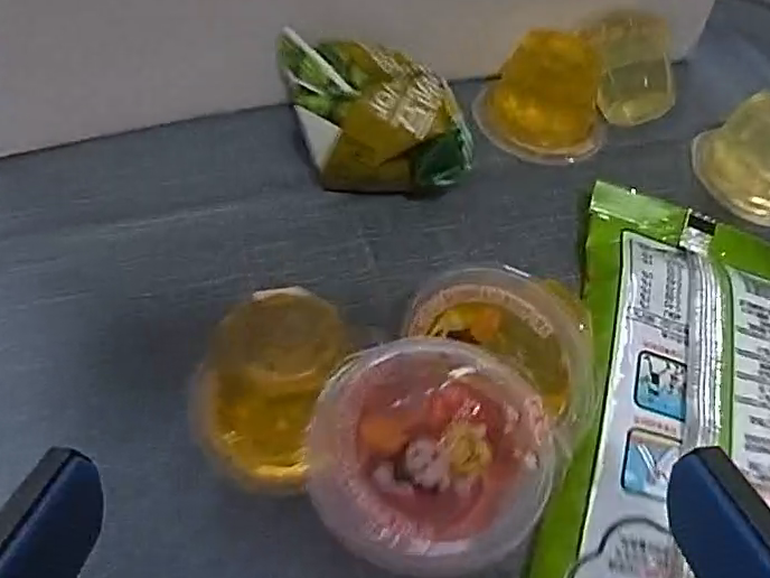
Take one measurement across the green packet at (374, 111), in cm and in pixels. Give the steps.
Physical size ≈ 4.2 cm
Edge pixels: (371, 190), (377, 46)
Apparent size = √((377 − 371)² + (190 − 46)²) = 144 px
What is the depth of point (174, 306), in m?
0.172
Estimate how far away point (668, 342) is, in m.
0.162
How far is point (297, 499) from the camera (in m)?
0.144
